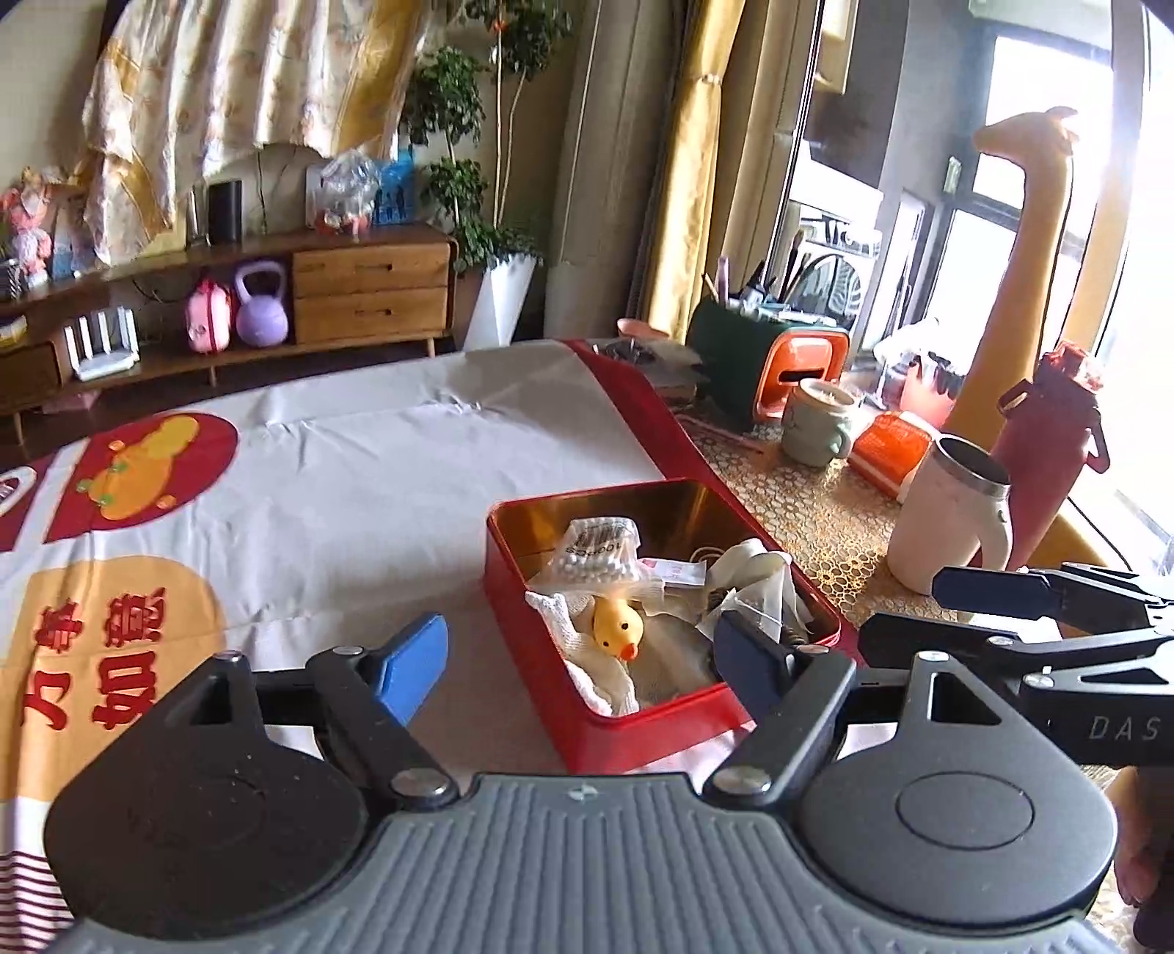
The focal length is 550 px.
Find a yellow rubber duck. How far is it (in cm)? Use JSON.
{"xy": [619, 628], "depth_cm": 28.1}
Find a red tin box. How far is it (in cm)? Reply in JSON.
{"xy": [646, 723], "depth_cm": 24.2}
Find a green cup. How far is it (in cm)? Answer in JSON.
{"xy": [819, 423], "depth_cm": 56.7}
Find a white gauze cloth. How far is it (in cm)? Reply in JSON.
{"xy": [588, 665], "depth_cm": 27.6}
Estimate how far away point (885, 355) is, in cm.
238.4
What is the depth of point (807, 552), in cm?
46.6
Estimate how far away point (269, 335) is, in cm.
139.4
